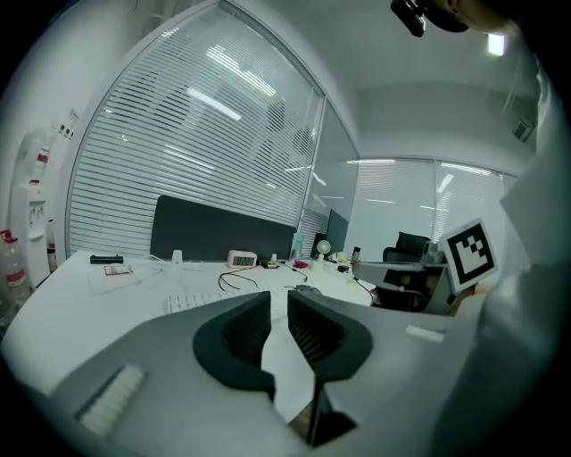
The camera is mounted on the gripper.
[request] How far does the keyboard at (192, 303) lie from the point of view of this shot? A rough figure will do.
[reply] Approximately 10 inches.
[request] How far does the surface at (202, 229) lie from the point of view of this shot? A rough figure will do.
[reply] Approximately 20 inches.
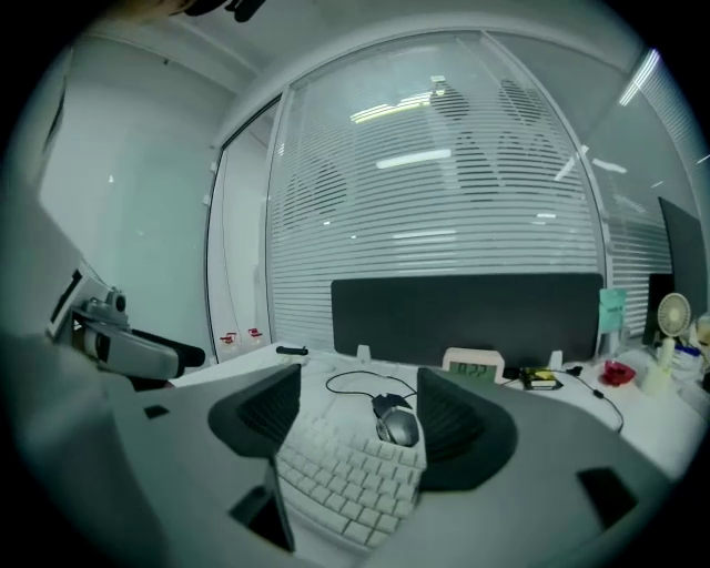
[request] How far does the mouse at (398, 427) lie from the point of view of this shot? A rough figure will do.
[reply] Approximately 8 inches.
[request] How far does the surface at (323, 271) lie from the point of view of this shot? A rough figure will do.
[reply] Approximately 23 inches.
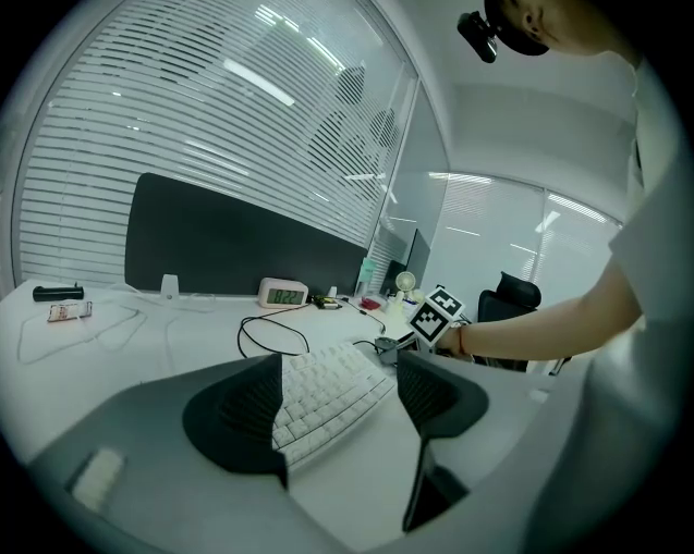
[request] How far does the keyboard at (324, 396) lie from the point of view of this shot? A rough figure will do.
[reply] Approximately 7 inches.
[request] How far does the surface at (234, 192) lie from the point of view of this shot? A rough figure will do.
[reply] Approximately 14 inches.
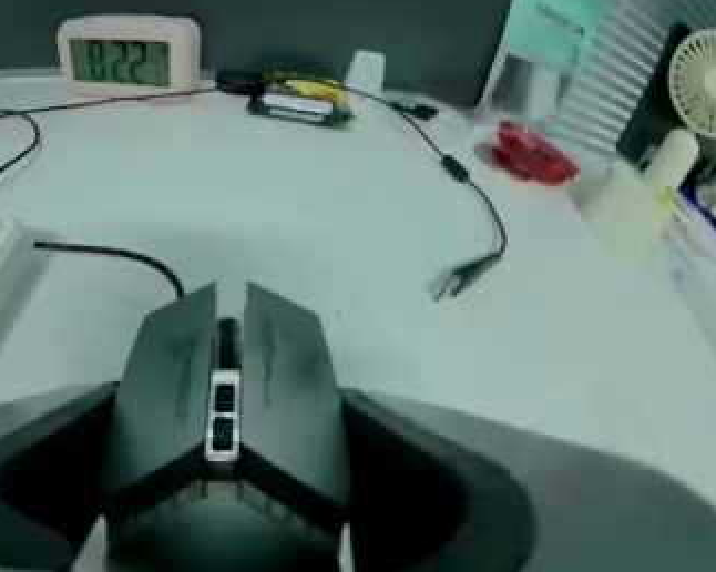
[request] How far does the mouse at (229, 384) lie from the point of view of this shot? A rough figure will do.
[reply] Approximately 4 inches.
[request] How far does the surface at (185, 7) lie from the point of view of this shot? A rough figure will do.
[reply] Approximately 9 inches.
